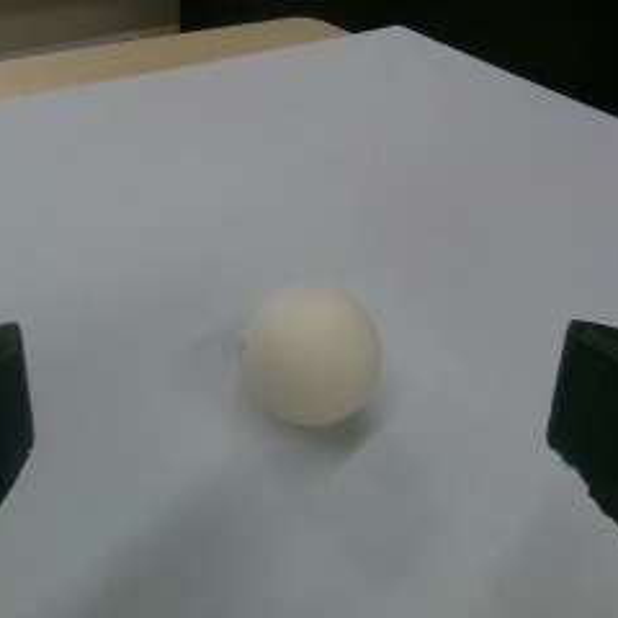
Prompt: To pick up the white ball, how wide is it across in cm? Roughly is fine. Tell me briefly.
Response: The true width of the white ball is 4 cm.

